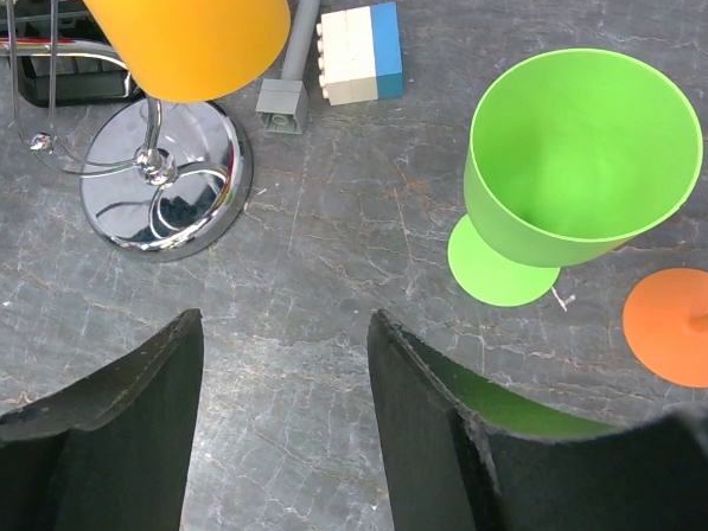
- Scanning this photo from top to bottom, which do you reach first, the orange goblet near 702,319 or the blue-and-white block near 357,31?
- The blue-and-white block
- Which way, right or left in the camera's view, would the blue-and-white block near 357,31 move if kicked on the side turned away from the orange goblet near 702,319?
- Right
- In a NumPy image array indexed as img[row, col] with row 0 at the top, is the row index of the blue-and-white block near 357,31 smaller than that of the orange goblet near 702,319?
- Yes
